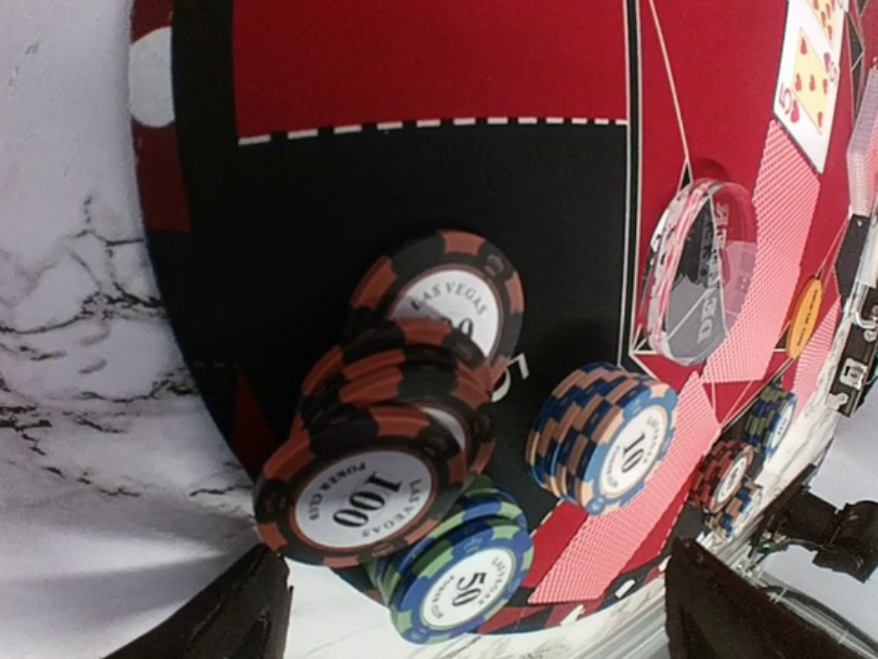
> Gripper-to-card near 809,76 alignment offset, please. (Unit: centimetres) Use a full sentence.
Relative to where the gripper currently aims, the card near 809,76 lies 15.0 cm right and 11.2 cm up.
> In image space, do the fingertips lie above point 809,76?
No.
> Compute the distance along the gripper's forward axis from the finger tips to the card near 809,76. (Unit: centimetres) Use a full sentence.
Ignoring sideways offset, the card near 809,76 is ahead of the fingertips along the gripper's pointing direction by 13.9 cm.
